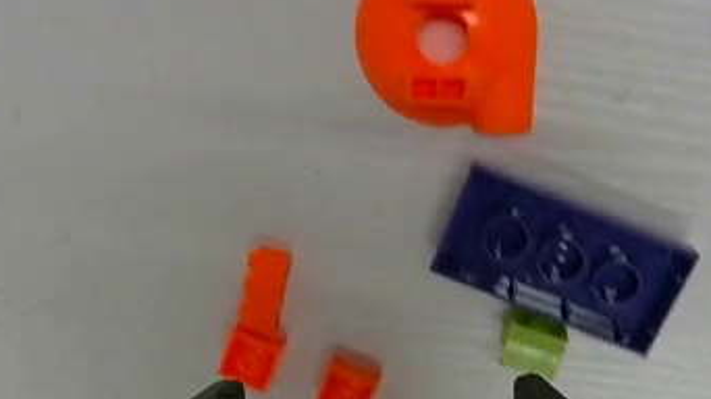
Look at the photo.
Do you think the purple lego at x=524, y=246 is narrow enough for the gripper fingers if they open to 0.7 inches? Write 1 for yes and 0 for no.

0

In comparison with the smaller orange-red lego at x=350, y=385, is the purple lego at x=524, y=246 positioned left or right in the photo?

right

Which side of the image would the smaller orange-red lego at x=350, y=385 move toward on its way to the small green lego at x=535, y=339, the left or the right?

right

